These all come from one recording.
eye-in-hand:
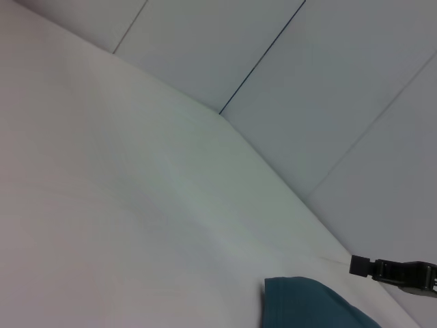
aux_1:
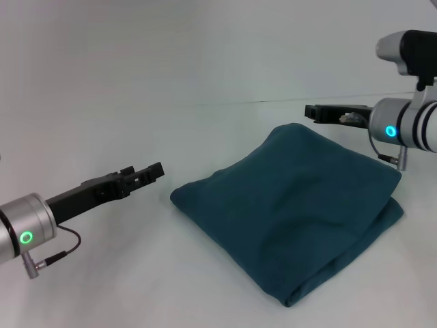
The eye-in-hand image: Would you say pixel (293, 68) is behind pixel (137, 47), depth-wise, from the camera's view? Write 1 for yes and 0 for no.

1

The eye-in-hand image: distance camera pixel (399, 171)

88.1 centimetres

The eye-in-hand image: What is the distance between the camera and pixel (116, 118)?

61.4 centimetres

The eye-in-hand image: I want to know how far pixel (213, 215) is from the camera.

55.1 centimetres

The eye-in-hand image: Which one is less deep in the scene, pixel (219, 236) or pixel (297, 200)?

pixel (219, 236)

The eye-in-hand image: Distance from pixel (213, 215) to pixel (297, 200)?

46.6 centimetres

